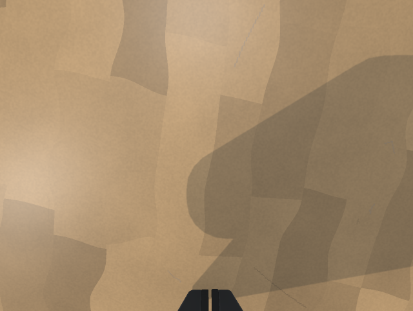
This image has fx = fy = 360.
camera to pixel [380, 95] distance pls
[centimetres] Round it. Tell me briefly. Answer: Close to 10 centimetres.
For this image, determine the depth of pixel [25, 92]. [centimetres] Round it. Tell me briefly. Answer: The camera is 10 centimetres from pixel [25, 92].
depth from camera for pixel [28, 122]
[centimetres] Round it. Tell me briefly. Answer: Depth: 11 centimetres.
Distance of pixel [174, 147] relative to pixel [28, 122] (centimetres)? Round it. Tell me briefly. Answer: I'd say 4 centimetres.
